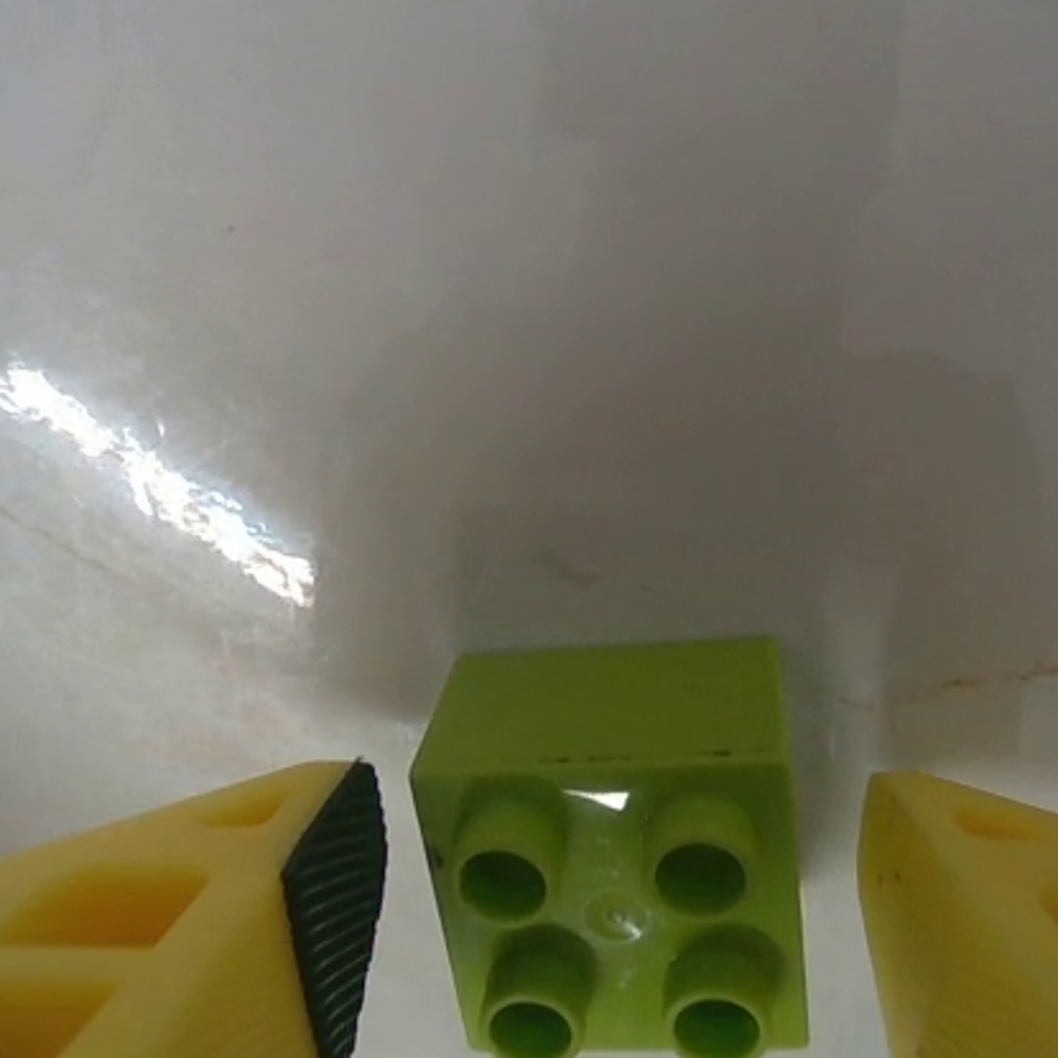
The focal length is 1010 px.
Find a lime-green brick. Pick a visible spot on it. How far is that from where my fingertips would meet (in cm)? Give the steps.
Where the fingertips would meet: at (618, 809), depth ≈ 9.4 cm
Lime-green brick: at (610, 720), depth ≈ 8.9 cm
Ahead = object depth - fingertip depth = 8.9 - 9.4 = -0.5 cm
Right of the fingertips ≈ -0.1 cm
Down from the fingertips ≈ -1.0 cm
Straight-line distance = sqrt(ahead^2 + right^2 + down^2) = sqrt((-0.5)^2 + (-0.1)^2 + (-1.0)^2) = 1.1 cm
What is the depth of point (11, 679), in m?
0.107
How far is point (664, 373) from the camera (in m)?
0.089
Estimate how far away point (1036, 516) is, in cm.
9.0
